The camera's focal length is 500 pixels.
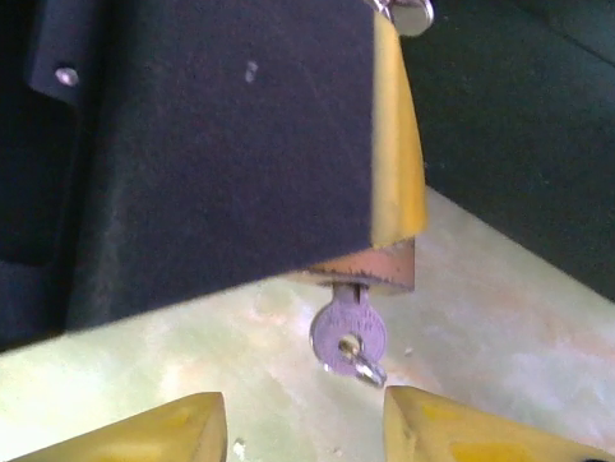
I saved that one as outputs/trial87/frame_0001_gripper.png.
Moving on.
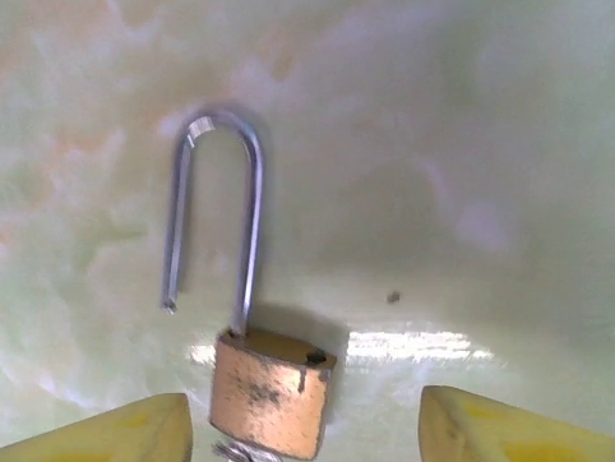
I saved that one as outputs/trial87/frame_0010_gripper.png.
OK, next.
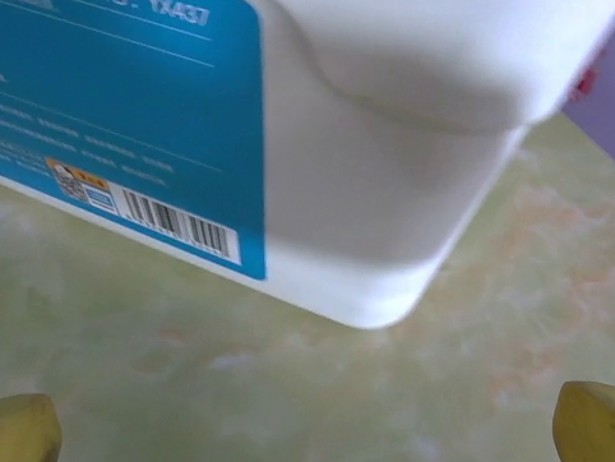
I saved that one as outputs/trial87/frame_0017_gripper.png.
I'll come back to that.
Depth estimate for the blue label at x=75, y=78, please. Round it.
Around 12 centimeters.

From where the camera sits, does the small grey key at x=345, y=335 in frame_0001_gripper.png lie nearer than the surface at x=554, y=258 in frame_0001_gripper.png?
yes

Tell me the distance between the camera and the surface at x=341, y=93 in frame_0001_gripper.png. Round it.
The camera is 7 centimeters from the surface at x=341, y=93 in frame_0001_gripper.png.

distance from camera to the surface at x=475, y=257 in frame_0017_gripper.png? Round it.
The surface at x=475, y=257 in frame_0017_gripper.png sits about 21 centimeters away.

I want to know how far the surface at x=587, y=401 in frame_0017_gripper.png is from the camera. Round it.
It's about 9 centimeters away.

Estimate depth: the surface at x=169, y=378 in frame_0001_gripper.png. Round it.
14 centimeters from the camera.

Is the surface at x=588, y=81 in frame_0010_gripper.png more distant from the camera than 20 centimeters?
no

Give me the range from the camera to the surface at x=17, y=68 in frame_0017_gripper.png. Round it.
Somewhere near 13 centimeters.

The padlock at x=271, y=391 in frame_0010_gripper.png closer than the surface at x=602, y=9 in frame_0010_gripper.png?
no

